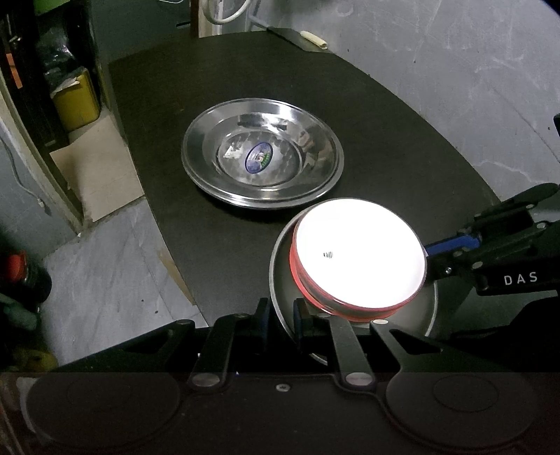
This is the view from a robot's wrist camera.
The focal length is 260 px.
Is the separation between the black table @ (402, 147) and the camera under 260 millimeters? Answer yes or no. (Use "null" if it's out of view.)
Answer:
no
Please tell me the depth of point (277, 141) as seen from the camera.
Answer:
roughly 285 millimeters
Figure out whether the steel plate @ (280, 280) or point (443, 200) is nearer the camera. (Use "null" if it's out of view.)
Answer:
the steel plate @ (280, 280)
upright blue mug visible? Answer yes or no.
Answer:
no
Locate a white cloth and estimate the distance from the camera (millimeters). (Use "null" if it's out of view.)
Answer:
null
